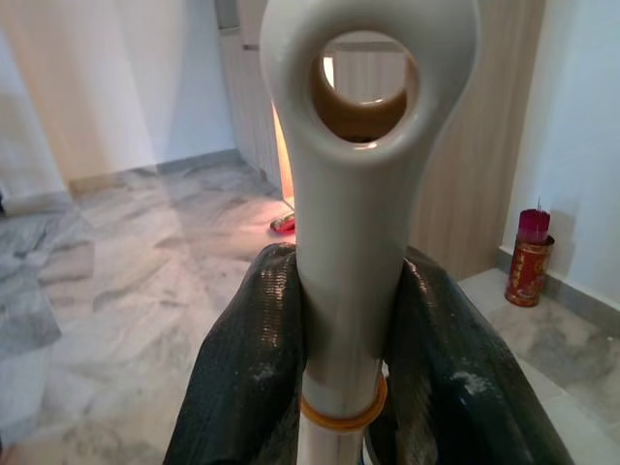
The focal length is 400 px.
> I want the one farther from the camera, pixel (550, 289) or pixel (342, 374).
Pixel (550, 289) sits farther back.
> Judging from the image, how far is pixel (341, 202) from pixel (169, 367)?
About 1142mm.
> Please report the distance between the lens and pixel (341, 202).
Its depth is about 62mm.
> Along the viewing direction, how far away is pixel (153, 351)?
It's 1122mm away.
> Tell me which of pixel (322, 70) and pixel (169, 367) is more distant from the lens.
Pixel (169, 367), it's more distant.
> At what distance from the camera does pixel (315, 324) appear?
The depth is 78mm.
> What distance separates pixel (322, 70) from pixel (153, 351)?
Just about 1215mm.
